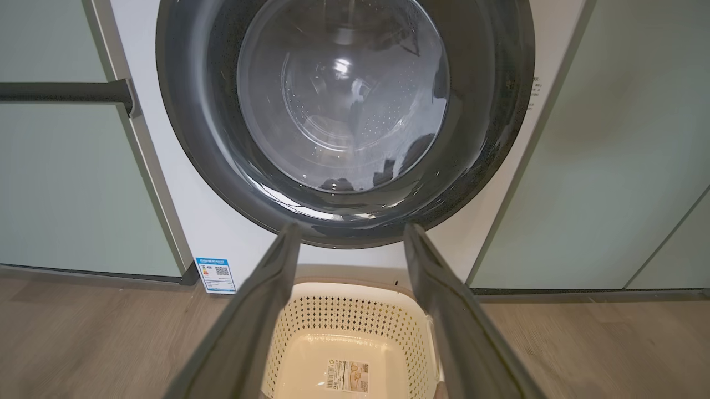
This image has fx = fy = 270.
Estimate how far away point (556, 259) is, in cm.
58.1
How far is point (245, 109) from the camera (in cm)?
40.9
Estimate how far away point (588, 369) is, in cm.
56.6
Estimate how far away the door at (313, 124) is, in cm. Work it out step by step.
Physical span ≈ 47.2 cm
Edges: (171, 124), (520, 124)
Span in pixels = 520 − 171 = 349 px
Depth = focal length × physical span / span in pixels = 270 × 47.2 / 349 = 36.5 cm
